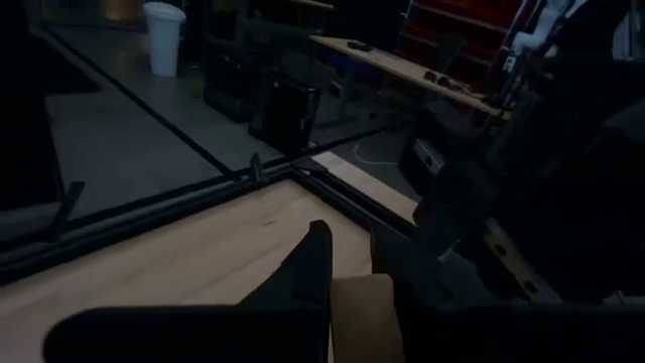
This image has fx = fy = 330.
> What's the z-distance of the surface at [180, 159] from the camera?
2.12 m.
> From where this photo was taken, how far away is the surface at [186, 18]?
3.34 m.
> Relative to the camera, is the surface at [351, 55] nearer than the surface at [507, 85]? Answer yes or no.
No.
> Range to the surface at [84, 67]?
2.97 m.
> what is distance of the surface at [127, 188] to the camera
1.76 m.
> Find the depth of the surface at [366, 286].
0.07 m.
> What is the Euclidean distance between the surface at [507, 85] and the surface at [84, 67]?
3.61 m.
